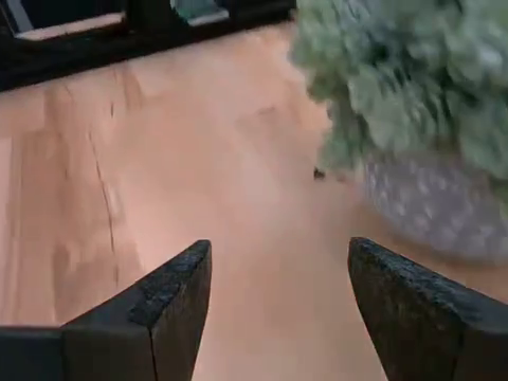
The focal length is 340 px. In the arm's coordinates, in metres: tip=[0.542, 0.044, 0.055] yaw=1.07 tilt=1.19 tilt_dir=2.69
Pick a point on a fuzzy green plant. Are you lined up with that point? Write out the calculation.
Fuzzy green plant: at (443, 75)
Spot straight below the gripper: (287, 332)
Gap right in the picture: about 0.057 m
Gap up in the picture: about 0.038 m
Picture right, in the arm's axes = (cos(yaw), sin(yaw)) = (cos(1.07), sin(1.07)) = (0.480, 0.877)
Picture up, in the arm's axes = (-sin(yaw), cos(yaw)) = (-0.877, 0.480)
Move = gap right * picture right + gap up * picture up = 0.057 * (0.480, 0.877) + 0.038 * (-0.877, 0.480) = (-0.006, 0.068) m
New position = tip + move = (0.542, 0.044) + (-0.006, 0.068) = (0.536, 0.112) m
Length of the move = sqrt((-0.006)^2 + 0.068^2) = 0.068 m
Lined up (within 0.02 m)? 0.068 >= 0.02, so no
